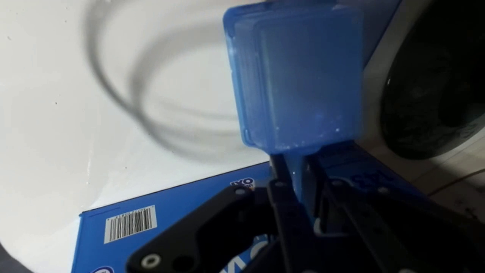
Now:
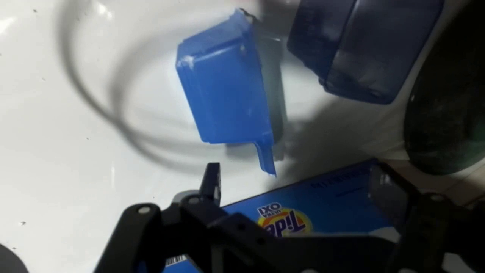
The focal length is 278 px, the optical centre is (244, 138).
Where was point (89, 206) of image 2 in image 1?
[61, 176]
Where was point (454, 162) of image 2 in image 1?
[430, 148]
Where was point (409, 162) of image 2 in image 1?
[386, 147]
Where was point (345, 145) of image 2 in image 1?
hidden
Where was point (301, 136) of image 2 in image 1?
hidden
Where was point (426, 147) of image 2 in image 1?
[402, 132]
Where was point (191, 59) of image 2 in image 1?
moved
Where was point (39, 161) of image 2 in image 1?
[8, 128]
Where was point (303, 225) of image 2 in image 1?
hidden
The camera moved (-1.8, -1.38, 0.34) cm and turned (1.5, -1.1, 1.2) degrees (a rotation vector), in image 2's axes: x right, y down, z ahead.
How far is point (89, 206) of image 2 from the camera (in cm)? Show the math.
In image 1: (61, 176)
Lens distortion: small
Without the rotation = (61, 176) rotated by (-1.5, 1.1, -1.2) degrees = (69, 187)
Parallax in x = 69 − 89 = -20 px
Pixels from centre = 69 − 244 = -175 px
Depth = (focal length × move right − pixels from centre × move ahead) / parallax = (278 × (-1.8) − (-175) × 0.34) / (-20) = (-500.4 − (-59.5)) / (-20) = -440.9 / (-20) = 22.0 cm
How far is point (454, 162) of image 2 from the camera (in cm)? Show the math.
In image 1: (430, 148)
Lens distortion: small
Without the rotation = (430, 148) rotated by (-1.5, 1.1, -1.2) degrees = (438, 151)
Parallax in x = 438 − 454 = -16 px
Pixels from centre = 438 − 244 = 194 px
Depth = (focal length × move right − pixels from centre × move ahead) / parallax = (278 × (-1.8) − 194 × 0.34) / (-16) = (-500.4 − 65.96) / (-16) = -566.36 / (-16) = 35.4 cm
